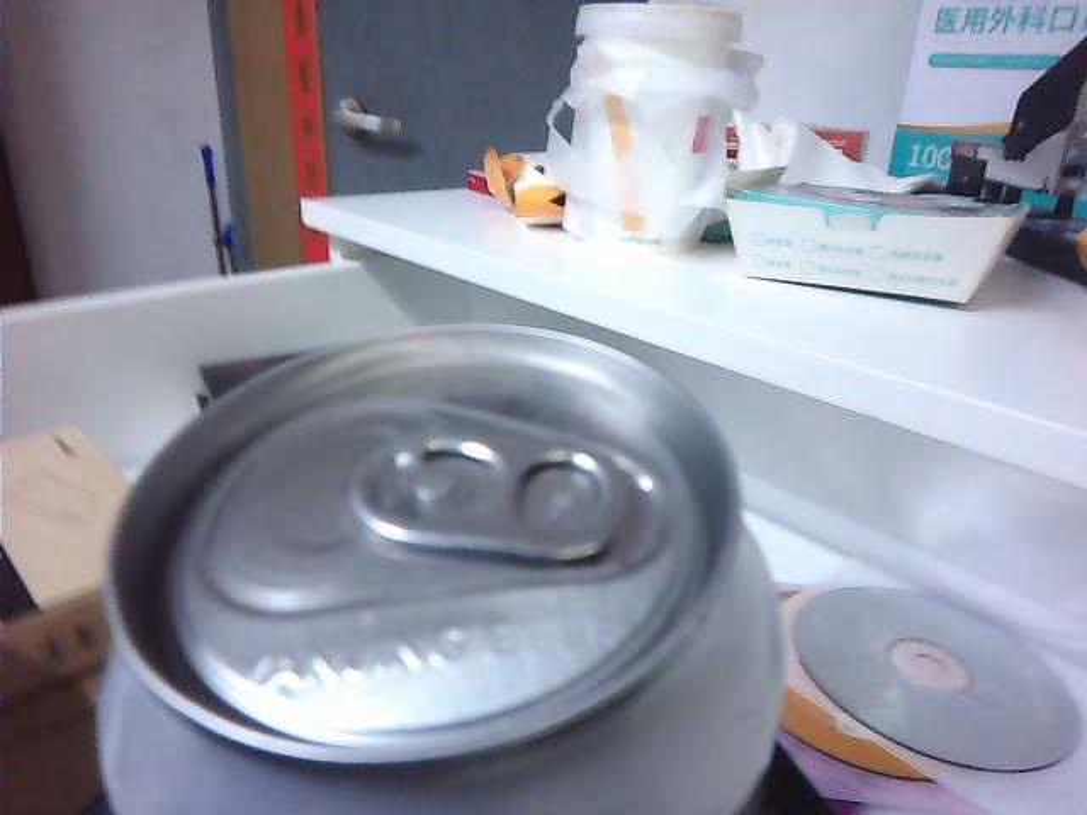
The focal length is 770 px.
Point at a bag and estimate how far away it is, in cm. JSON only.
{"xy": [654, 119], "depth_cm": 41.2}
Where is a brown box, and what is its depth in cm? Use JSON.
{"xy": [51, 511], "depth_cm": 32.8}
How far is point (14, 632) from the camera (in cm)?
26.8
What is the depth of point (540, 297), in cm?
40.3
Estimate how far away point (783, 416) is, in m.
0.45
